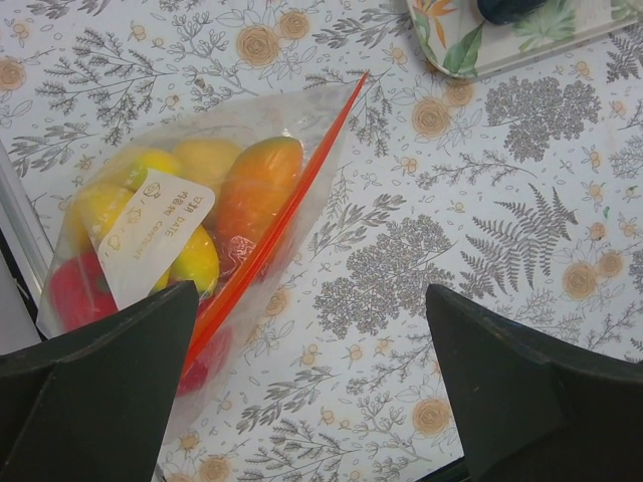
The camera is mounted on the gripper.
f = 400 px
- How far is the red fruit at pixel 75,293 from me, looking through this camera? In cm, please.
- approx. 26.3 centimetres
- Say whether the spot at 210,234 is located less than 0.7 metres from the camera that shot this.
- yep
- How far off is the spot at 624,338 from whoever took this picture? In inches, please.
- approx. 16.8 inches
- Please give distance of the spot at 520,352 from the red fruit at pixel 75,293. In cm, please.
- approx. 27.2 centimetres
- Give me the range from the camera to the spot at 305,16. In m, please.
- approx. 0.374 metres
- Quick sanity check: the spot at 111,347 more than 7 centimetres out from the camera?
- yep
